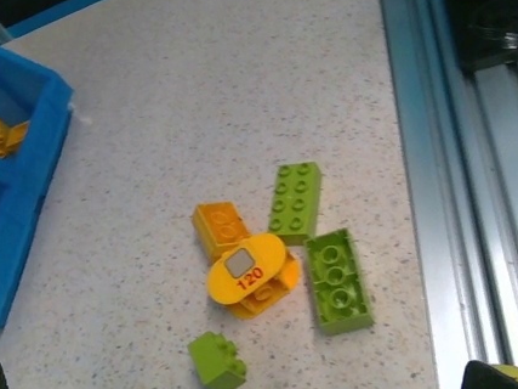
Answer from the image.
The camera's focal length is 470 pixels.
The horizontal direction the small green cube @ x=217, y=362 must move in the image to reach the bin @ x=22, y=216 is left.
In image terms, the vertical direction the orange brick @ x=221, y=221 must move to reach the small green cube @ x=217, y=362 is down.
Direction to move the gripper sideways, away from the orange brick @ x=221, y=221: right.
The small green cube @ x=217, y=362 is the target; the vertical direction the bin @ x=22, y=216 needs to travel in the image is down.
